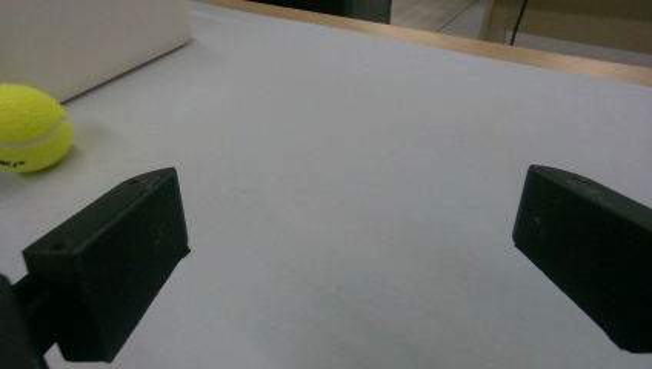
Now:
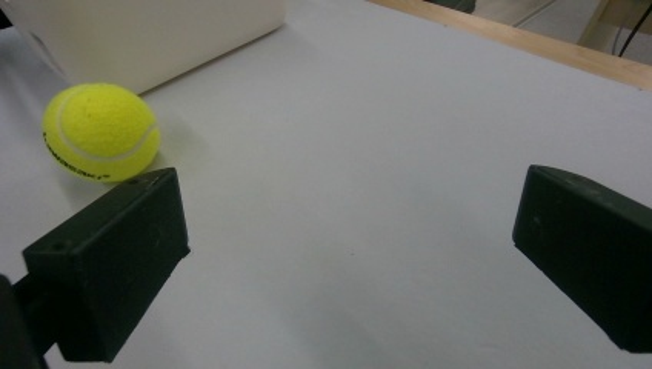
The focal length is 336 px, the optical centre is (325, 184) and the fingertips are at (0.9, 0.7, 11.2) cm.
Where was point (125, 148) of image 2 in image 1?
[37, 134]
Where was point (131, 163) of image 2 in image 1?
[45, 150]
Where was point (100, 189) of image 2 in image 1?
[17, 178]
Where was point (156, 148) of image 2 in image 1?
[70, 139]
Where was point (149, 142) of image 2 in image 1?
[62, 132]
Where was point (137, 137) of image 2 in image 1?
[49, 126]
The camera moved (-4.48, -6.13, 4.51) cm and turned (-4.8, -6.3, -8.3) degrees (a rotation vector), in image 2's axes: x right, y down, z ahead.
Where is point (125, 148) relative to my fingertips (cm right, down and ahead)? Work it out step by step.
Same point in image 1: (37, 134)
Lens distortion: small
Corrected for the turn = (37, 134) rotated by (4.8, 6.3, 8.3) degrees = (102, 74)
Parallax in y = 74 - 148 = -74 px
Pixels from centre = 74 - 184 = -110 px
Depth = (focal length * move down - pixels from centre * move ahead) / parallax = (336 * (-6.13) - (-110) * 4.51) / (-74) = (-2059.68 - (-496.1)) / (-74) = -1563.58 / (-74) = 21.1 cm
Right of the camera = (x - centre x) * depth / focal length = (125 - 325) * 21.1 / 336 = -12.6 cm
Down from the camera = (y - centre y) * depth / focal length = (148 - 184) * 21.1 / 336 = -2.3 cm
Offset = (right, down, depth) - fingertips = (-12.6, -2.3, 21.1) - (0.9, 0.7, 11.2) = (-13.5, -3.0, 9.9) cm
Between the fingers? no
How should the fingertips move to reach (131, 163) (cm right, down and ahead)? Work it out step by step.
Same point in image 1: (45, 150)
Lens distortion: small
Corrected for the turn = (45, 150) rotated by (4.8, 6.3, 8.3) degrees = (108, 90)
Parallax in y = 90 - 163 = -73 px
Pixels from centre = 90 - 184 = -94 px
Depth = (focal length * move down - pixels from centre * move ahead) / parallax = (336 * (-6.13) - (-94) * 4.51) / (-73) = (-2059.68 - (-423.94)) / (-73) = -1635.74 / (-73) = 22.4 cm
Right of the camera = (x - centre x) * depth / focal length = (131 - 325) * 22.4 / 336 = -12.9 cm
Down from the camera = (y - centre y) * depth / focal length = (163 - 184) * 22.4 / 336 = -1.4 cm
Offset = (right, down, depth) - fingertips = (-12.9, -1.4, 22.4) - (0.9, 0.7, 11.2) = (-13.8, -2.1, 11.2) cm
Between the fingers? no
